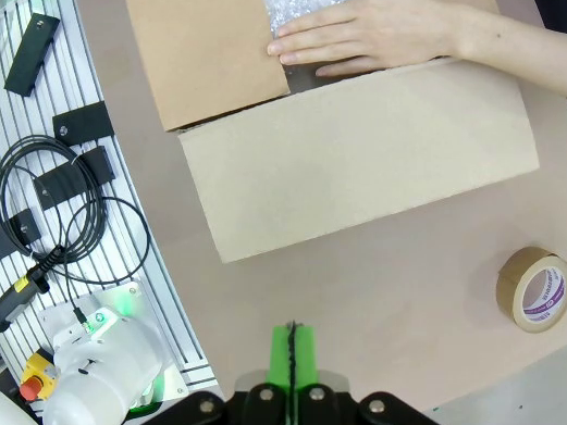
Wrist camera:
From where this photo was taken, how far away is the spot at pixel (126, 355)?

0.540 m

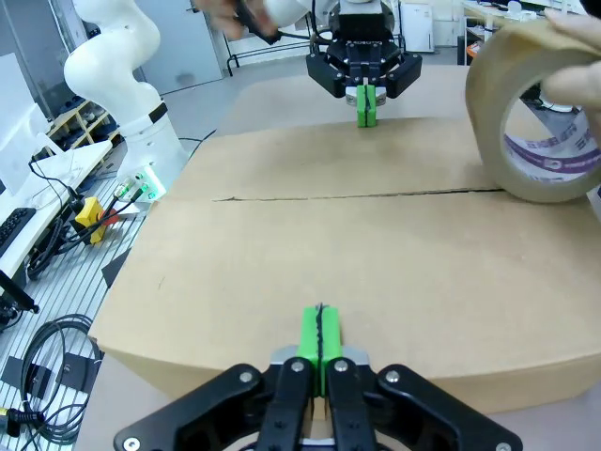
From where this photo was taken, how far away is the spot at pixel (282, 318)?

0.172 m

